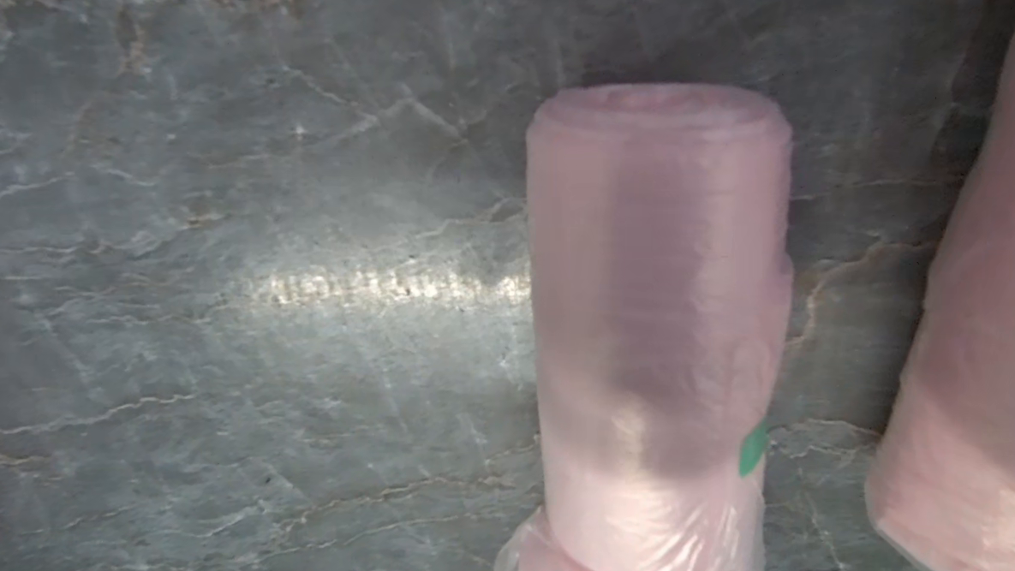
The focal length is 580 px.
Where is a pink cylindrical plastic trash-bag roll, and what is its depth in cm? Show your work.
Position in the image: (630, 568)
Edges: (539, 396), (765, 412)
Size in pixels = √((765 − 539)² + (412 − 396)²) = 227 px
Real size ≈ 4.3 cm
Distance = focal length × real size / size in pixels = 580 × 4.3 / 227 = 11.0 cm
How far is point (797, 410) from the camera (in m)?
0.155
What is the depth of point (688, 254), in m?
0.092
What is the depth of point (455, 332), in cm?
14.6
